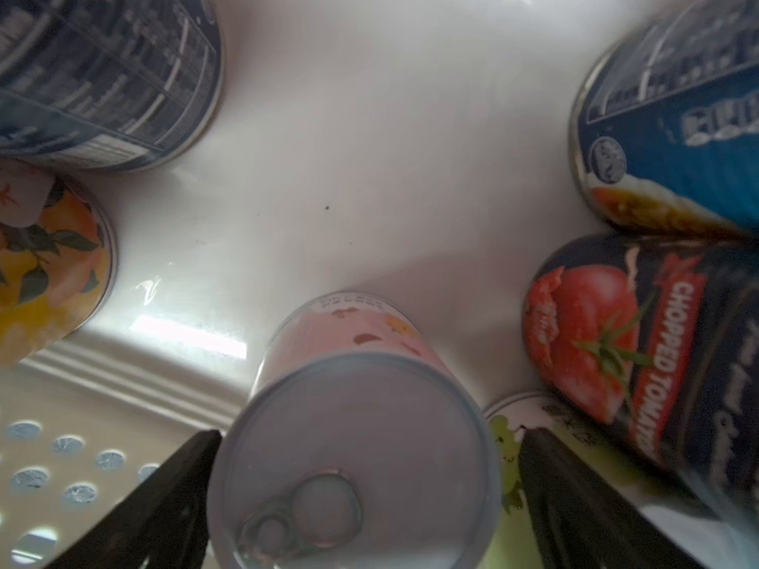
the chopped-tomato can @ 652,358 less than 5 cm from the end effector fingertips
No.
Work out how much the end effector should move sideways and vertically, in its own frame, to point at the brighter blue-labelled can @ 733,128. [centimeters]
Right 9.5 cm and up 7.5 cm.
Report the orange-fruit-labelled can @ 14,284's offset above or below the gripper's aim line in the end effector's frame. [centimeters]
Up 4.0 cm.
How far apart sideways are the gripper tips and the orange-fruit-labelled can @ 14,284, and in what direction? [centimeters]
Left 9.6 cm.
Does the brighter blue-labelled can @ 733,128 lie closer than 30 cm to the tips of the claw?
Yes.
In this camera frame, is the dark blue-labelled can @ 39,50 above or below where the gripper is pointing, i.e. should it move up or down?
Up.
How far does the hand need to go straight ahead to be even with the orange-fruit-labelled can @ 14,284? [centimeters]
1.6 cm.
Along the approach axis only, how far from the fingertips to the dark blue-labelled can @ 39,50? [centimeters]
0.8 cm.
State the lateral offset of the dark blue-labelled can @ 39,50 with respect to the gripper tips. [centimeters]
Left 6.0 cm.
